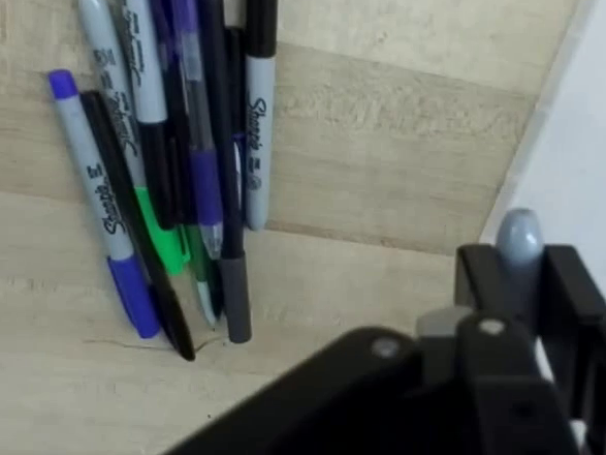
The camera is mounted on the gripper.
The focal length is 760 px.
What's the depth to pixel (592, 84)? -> 0.337 m.
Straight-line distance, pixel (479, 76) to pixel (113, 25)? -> 0.156 m.
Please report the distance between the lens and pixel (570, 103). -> 0.342 m.
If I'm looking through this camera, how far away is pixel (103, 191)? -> 0.341 m.
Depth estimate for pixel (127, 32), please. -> 0.302 m.
